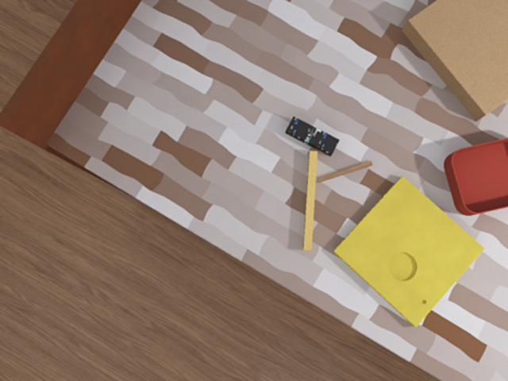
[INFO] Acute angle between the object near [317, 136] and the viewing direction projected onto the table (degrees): 57
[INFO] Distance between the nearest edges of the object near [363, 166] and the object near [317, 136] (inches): 1
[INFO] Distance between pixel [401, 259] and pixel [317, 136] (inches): 10
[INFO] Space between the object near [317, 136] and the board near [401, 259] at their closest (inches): 5
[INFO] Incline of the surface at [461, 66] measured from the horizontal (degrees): 0
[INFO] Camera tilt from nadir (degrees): 8
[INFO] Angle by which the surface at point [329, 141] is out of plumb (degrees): 90
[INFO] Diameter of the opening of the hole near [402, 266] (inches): 2
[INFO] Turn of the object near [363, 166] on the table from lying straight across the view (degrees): 18
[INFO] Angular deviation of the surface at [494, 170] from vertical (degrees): 90
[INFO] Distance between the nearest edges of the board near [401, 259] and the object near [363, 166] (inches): 2
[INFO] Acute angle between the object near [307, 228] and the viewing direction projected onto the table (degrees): 9
